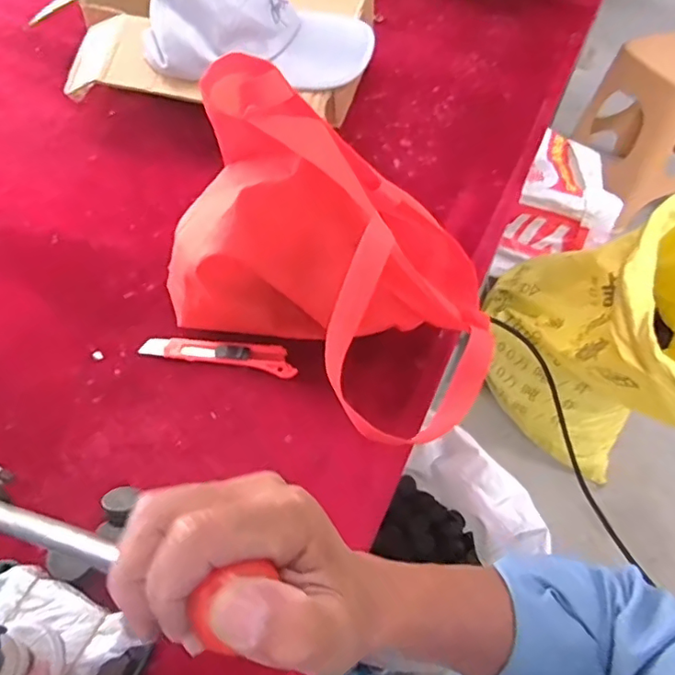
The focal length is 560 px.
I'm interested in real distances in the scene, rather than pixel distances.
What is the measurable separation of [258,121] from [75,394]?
1.055ft

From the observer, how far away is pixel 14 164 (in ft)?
2.425

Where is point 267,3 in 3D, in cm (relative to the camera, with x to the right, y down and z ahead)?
(-8.6, -40.9, 69.0)

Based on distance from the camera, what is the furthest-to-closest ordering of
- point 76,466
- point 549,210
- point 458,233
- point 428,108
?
point 549,210, point 428,108, point 458,233, point 76,466

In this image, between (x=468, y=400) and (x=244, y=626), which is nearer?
(x=244, y=626)

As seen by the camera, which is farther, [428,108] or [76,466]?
[428,108]

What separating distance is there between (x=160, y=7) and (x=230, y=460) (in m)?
0.550

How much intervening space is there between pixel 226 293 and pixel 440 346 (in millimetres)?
227

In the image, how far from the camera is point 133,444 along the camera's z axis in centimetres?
52.9

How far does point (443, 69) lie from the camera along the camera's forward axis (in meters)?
0.925

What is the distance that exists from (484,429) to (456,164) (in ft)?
2.437

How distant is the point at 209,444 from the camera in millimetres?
534

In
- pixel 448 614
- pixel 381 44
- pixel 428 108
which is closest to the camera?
pixel 448 614

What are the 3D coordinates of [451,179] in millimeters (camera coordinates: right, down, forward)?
(157, -219, 781)

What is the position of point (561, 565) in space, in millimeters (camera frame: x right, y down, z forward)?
(152, 155, 383)

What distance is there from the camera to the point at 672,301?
1.075 meters

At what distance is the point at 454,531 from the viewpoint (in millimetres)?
874

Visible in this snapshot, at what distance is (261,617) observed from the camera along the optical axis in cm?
18.8

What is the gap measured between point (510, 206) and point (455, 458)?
13.80 inches

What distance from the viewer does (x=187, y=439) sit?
53.7 centimetres

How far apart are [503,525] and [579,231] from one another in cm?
88.6

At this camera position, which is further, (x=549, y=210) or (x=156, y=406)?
(x=549, y=210)

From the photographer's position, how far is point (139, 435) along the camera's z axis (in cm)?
53.5
